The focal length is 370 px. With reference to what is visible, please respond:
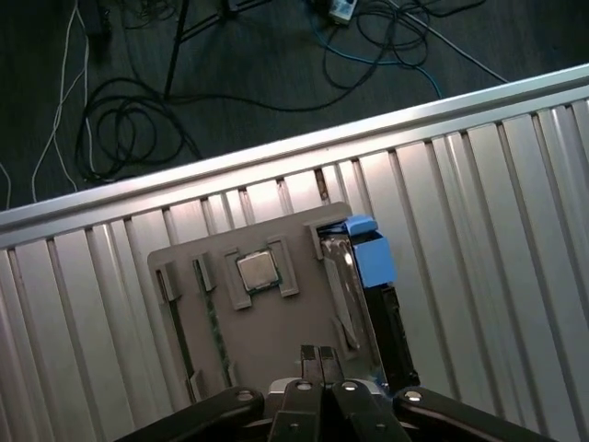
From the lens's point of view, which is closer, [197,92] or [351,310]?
[351,310]

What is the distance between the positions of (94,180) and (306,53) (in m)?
0.832

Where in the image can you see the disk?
(373, 261)

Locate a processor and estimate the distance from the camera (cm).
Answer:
(257, 270), 35.0 cm

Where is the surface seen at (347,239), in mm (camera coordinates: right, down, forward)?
(32, 9, 221)

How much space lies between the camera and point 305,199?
37.3cm

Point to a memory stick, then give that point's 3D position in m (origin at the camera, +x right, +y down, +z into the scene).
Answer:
[211, 321], at (-0.077, 0.089, 0.335)

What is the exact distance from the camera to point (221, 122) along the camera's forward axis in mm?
1224

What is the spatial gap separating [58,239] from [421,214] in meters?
0.370

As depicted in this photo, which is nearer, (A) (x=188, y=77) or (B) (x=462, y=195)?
(B) (x=462, y=195)

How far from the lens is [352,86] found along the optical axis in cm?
124.4

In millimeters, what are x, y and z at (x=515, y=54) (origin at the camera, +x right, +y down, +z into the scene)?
(780, -601, 1267)

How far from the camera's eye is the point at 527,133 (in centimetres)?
38.3

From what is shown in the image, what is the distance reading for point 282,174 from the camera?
0.374 metres

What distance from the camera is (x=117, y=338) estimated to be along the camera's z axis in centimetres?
36.4

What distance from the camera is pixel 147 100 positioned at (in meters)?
1.220

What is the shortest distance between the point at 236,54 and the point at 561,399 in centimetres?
124.1

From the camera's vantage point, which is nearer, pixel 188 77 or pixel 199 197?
pixel 199 197

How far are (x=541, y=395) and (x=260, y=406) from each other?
399mm

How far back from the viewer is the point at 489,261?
0.378 m
